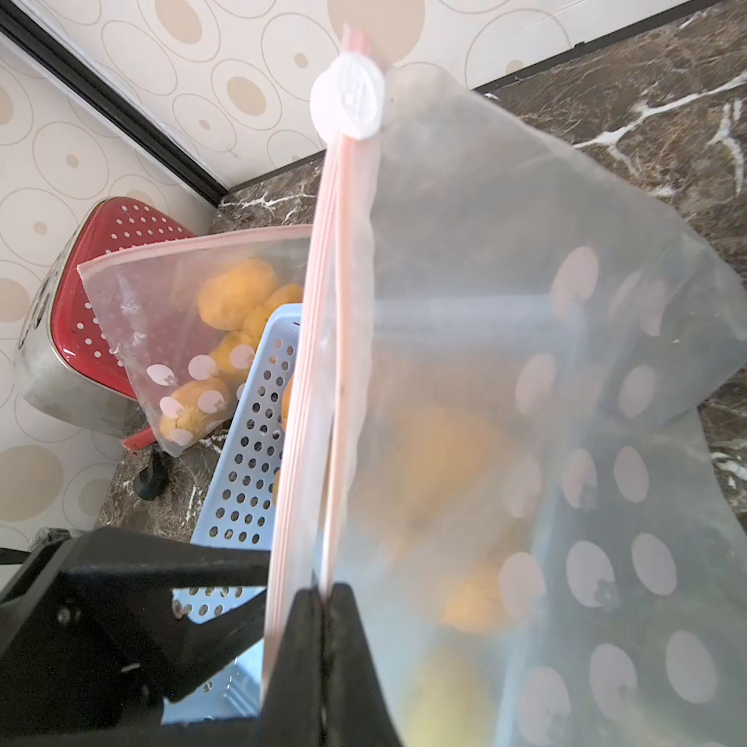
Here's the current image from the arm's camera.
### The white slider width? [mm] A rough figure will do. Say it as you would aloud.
sixteen millimetres

